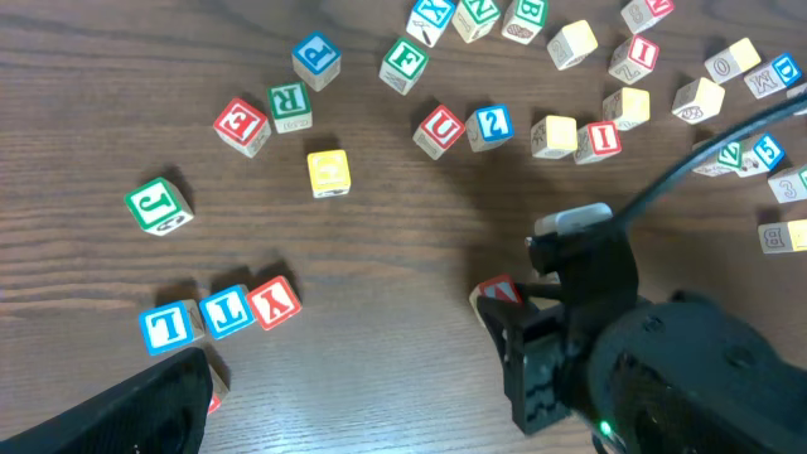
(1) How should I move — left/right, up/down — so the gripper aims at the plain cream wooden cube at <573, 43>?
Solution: right 6.2 inches, up 2.3 inches
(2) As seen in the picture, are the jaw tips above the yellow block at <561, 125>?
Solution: no
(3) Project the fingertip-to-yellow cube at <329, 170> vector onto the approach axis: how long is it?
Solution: 9.4 inches
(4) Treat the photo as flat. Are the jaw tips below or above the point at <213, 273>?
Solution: below
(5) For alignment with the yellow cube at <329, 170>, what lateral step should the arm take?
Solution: left 2.4 inches
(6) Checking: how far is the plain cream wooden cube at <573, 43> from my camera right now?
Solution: 15.1 inches
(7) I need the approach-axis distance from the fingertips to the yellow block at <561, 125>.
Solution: 11.9 inches
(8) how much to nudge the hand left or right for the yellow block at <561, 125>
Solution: right 5.5 inches
